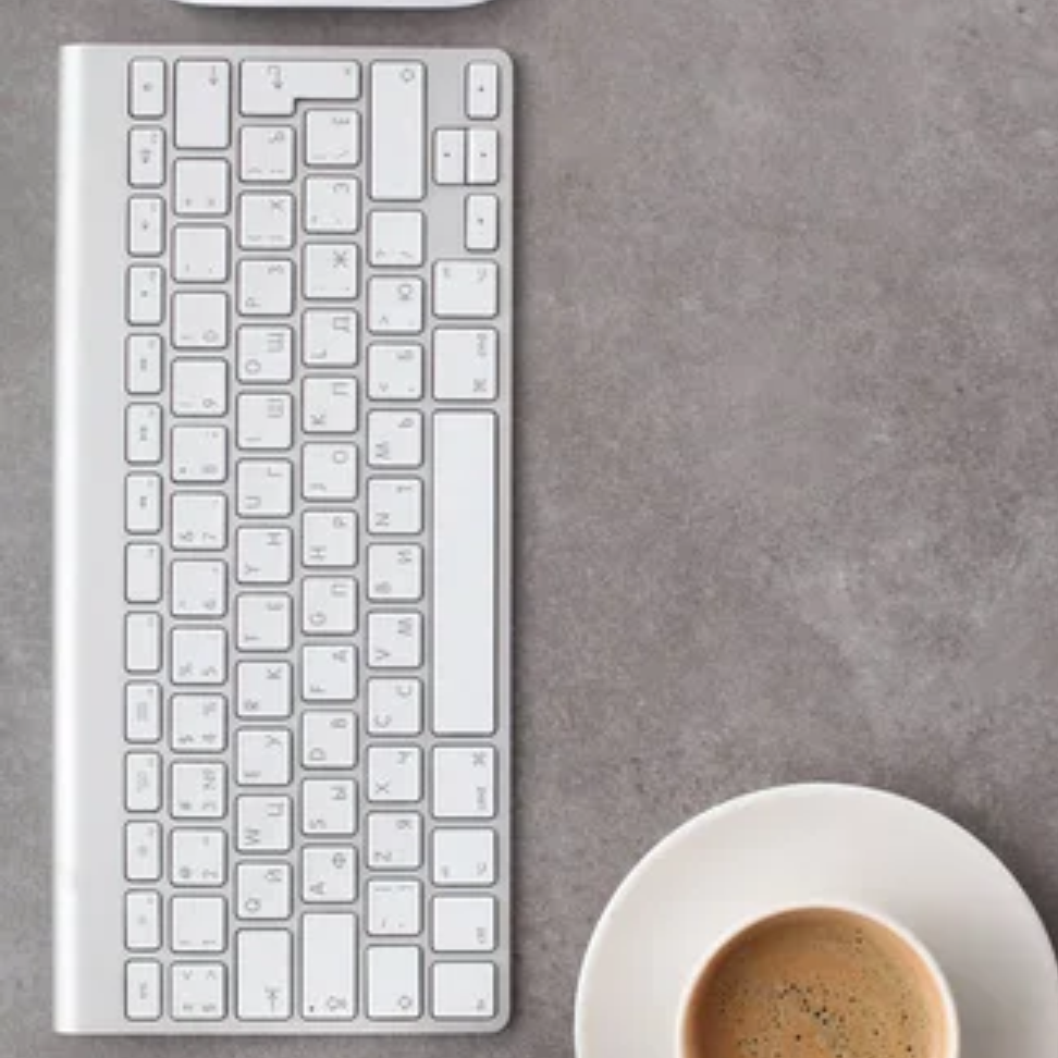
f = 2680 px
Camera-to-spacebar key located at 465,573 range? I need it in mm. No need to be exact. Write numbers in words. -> Seven hundred seventy-one millimetres.
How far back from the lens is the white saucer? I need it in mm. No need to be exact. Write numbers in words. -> Seven hundred fifty-seven millimetres.
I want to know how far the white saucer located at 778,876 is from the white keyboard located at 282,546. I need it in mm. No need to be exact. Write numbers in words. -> One hundred seventy millimetres.
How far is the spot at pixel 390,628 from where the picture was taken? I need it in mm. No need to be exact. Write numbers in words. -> Seven hundred sixty-nine millimetres.
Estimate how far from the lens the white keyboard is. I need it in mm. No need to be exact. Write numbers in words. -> Seven hundred sixty-nine millimetres.
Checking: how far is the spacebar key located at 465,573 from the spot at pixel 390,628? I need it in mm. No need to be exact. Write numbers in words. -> Twenty-seven millimetres.
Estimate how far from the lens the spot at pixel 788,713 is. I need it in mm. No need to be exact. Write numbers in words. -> Seven hundred seventy-nine millimetres.
